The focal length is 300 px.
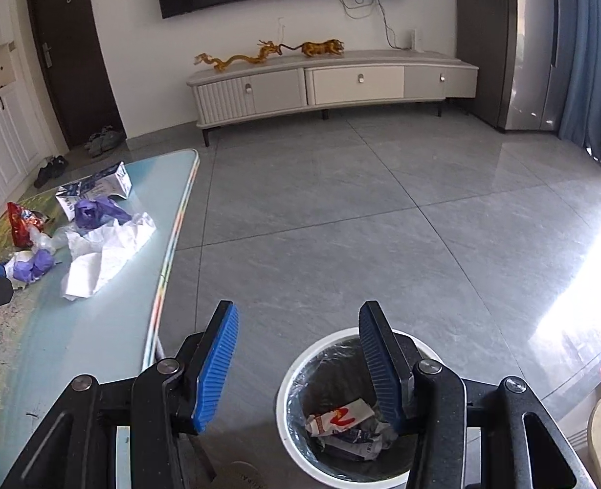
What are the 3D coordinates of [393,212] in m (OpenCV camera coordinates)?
(0.332, -0.111, 1.039)

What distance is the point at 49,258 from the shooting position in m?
0.30

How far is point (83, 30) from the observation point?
59.72 inches

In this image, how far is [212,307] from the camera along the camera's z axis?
2.663ft

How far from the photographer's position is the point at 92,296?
27.3 cm

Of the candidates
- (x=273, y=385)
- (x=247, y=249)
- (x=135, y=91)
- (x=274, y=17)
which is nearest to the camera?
(x=273, y=385)

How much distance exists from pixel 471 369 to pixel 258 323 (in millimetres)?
553

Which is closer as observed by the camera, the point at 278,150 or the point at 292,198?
the point at 292,198

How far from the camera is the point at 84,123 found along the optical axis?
6.836ft

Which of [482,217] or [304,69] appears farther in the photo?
[304,69]

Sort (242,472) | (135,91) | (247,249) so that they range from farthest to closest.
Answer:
(135,91) → (247,249) → (242,472)

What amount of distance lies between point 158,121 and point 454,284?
1.92 metres

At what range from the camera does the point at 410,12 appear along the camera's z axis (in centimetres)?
145.3

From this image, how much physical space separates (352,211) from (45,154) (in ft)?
9.18

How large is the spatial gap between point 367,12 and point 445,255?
1590mm

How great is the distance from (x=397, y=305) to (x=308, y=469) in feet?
1.77

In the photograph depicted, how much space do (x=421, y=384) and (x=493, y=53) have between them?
2.08m

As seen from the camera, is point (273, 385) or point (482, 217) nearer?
point (273, 385)

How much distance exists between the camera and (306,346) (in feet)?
2.31

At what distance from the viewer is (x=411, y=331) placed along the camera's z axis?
2.293 feet

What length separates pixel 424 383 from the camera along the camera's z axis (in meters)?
0.07

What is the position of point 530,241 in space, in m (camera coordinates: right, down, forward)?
(0.835, -0.002, 0.861)

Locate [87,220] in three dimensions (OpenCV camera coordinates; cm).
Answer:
(-29.5, -3.0, 34.1)
